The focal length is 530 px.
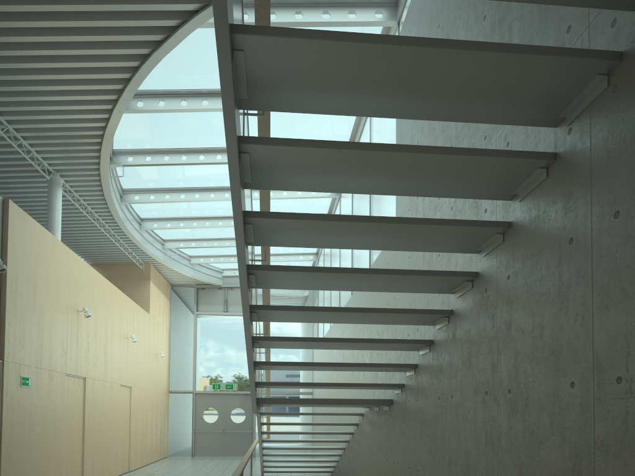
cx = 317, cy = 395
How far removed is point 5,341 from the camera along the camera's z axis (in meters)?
6.64

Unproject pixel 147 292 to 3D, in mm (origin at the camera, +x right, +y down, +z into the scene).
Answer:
(-4644, -2815, 14426)

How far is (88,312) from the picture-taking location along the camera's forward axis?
31.6ft

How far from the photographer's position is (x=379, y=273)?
3.43 meters

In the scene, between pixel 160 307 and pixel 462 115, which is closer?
pixel 462 115

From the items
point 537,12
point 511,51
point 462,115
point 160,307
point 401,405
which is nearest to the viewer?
point 511,51

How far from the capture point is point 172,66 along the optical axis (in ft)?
22.2

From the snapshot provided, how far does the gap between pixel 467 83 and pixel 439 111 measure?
216 mm

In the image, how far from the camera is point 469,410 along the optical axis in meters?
3.61

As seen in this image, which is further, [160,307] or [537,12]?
[160,307]

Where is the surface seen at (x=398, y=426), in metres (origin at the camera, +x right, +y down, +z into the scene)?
(0.86, 0.33, 5.62)

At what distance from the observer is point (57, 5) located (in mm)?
4996

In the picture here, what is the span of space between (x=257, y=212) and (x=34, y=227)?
5961mm

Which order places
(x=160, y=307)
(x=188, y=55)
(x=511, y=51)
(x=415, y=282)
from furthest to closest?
1. (x=160, y=307)
2. (x=188, y=55)
3. (x=415, y=282)
4. (x=511, y=51)

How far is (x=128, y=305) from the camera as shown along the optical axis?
40.1 feet

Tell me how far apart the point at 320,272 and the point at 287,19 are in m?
4.18

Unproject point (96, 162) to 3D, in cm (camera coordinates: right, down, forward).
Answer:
(-351, -370, 837)

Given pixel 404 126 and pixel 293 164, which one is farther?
pixel 404 126

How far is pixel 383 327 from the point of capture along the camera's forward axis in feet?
21.1

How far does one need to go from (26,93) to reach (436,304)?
5.76 meters

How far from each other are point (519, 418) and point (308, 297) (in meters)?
15.4

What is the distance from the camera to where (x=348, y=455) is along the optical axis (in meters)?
9.19

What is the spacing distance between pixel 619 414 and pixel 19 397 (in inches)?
282
